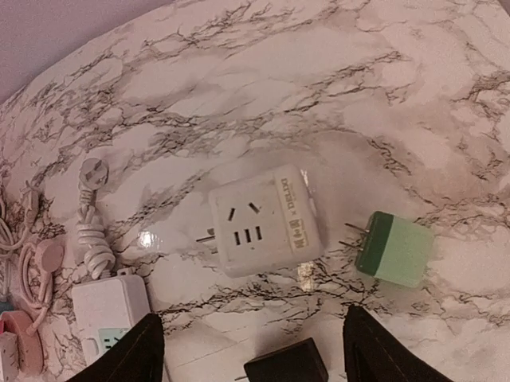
Horizontal side of the fingertips where the small black adapter appears: right
With the camera unmoved, the horizontal direction the pale green square plug must move in to be centred is left.
The pale green square plug is the target; the vertical direction the small black adapter needs to travel in the image is up.
Moving the pale green square plug over to the small white cube socket requires a horizontal shift in the frame to the left.
